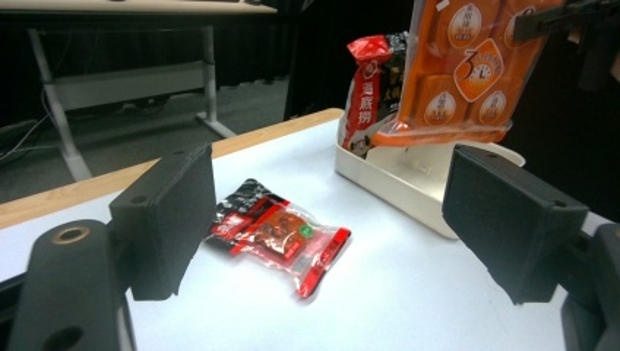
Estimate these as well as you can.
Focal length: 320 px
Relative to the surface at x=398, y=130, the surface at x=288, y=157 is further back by 18 centimeters.
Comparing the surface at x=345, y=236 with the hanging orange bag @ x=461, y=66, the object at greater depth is the surface at x=345, y=236.
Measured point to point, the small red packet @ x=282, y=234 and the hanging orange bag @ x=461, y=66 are 25 centimeters apart.
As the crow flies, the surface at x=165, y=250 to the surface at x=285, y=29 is 282 centimeters.
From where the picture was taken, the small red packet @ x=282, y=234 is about 35 centimeters away.
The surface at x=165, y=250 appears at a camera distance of 7 centimeters.
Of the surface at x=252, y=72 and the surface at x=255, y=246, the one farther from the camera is the surface at x=252, y=72.
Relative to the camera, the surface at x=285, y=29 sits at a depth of 261 centimeters.
